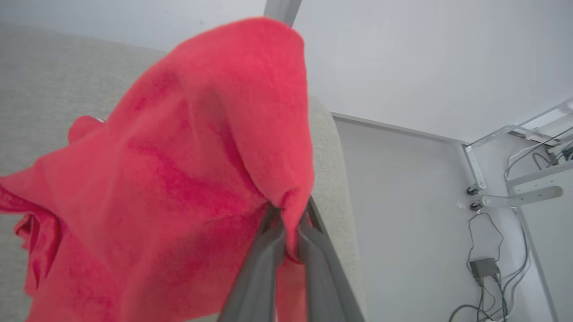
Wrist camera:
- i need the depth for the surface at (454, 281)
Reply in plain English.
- Around 78.2 cm.
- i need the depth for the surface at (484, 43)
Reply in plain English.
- Around 54.9 cm.
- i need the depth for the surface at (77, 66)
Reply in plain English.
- Around 24.7 cm.
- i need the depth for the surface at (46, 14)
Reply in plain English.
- Around 32.1 cm.
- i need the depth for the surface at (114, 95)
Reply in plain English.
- Around 24.7 cm.
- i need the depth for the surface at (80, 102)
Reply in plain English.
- Around 23.0 cm.
